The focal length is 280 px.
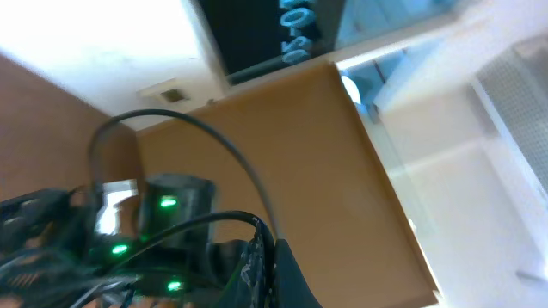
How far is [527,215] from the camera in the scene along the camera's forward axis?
1.852 m

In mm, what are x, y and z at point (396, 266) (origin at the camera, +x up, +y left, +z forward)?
(-332, -361, 819)

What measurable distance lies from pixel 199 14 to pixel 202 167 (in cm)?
50.3

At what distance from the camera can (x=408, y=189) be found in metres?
1.902

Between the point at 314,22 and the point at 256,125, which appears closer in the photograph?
the point at 314,22

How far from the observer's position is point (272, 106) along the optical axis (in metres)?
1.019

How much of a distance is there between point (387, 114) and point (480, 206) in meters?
0.874

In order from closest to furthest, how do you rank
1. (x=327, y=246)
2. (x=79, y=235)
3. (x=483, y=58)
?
1. (x=79, y=235)
2. (x=327, y=246)
3. (x=483, y=58)

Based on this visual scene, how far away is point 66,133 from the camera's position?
0.670 meters

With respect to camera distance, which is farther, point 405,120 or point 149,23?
point 405,120

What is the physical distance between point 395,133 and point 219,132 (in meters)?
1.433

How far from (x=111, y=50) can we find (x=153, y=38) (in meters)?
0.100

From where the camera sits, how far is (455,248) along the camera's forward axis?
183.3cm

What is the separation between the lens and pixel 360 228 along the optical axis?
86.2 centimetres

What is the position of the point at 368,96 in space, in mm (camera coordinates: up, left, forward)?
(384, -637, 1874)

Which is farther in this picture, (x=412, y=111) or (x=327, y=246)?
(x=412, y=111)

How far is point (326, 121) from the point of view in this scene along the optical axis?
3.192ft

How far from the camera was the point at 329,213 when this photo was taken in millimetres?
889

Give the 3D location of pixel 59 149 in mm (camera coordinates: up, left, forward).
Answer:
(11, 487, 629)

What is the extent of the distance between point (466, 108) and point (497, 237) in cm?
89.7

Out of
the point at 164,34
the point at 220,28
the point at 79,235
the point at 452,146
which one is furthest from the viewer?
the point at 452,146

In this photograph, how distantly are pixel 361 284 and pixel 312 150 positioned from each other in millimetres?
439

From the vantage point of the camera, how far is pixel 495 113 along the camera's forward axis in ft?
5.902
